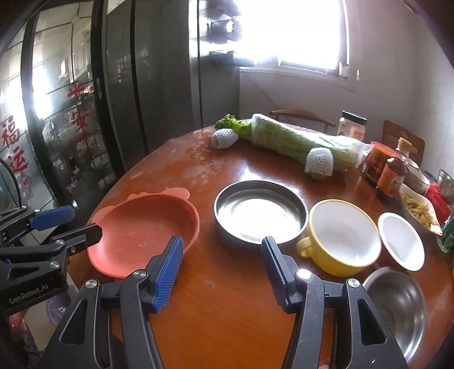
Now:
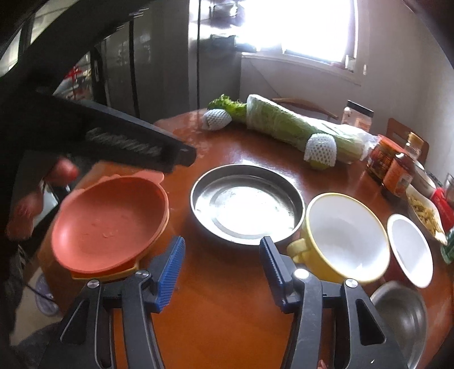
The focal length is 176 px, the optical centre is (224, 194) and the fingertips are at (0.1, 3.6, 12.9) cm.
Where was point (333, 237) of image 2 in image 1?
[333, 235]
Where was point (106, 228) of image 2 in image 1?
[140, 239]
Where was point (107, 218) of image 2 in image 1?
[140, 231]
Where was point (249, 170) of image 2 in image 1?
[259, 184]
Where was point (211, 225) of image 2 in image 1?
[235, 232]
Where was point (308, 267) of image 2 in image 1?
[314, 260]
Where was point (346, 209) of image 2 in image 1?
[343, 212]
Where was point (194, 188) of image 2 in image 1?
[216, 203]
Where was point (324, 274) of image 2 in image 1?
[328, 264]
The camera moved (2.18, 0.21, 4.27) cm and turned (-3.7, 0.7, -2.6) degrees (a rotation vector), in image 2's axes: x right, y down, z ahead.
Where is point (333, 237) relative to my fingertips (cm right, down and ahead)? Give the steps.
In image 1: (333, 235)
Lens distortion: too large to triangulate
Depth: about 17.3 cm
Right of the camera: about 12.9 cm
Down from the camera: about 5.1 cm
From the fingertips = (right, down, depth) - fingertips = (12.9, 5.1, 17.3) - (0.1, 3.6, 12.9) = (12.8, 1.5, 4.4) cm
Between the fingers? no
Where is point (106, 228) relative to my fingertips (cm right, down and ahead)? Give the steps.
In image 1: (140, 239)
Lens distortion: too large to triangulate
Depth: about 17.1 cm
Right of the camera: about -13.9 cm
Down from the camera: about 4.0 cm
From the fingertips = (right, down, depth) - fingertips = (-13.9, 4.0, 17.1) - (0.1, 3.6, 12.9) = (-14.0, 0.4, 4.2) cm
Between the fingers? no
